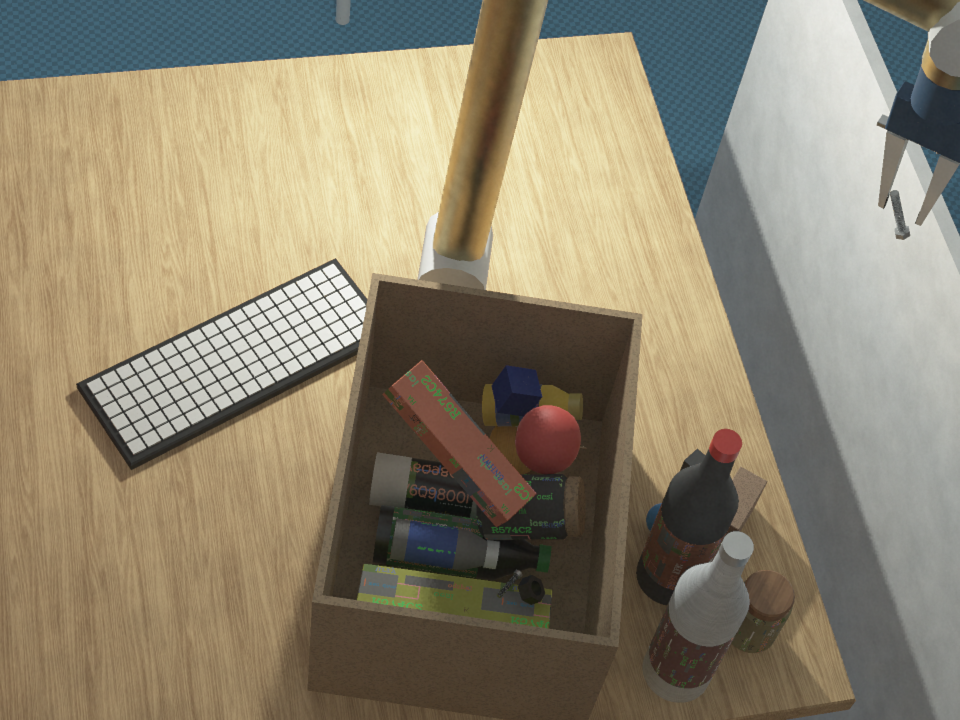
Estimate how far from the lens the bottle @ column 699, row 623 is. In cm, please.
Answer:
Roughly 173 centimetres
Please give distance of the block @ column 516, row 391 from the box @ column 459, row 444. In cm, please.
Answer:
Roughly 13 centimetres
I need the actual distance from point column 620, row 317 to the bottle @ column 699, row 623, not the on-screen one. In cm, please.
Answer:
Roughly 36 centimetres
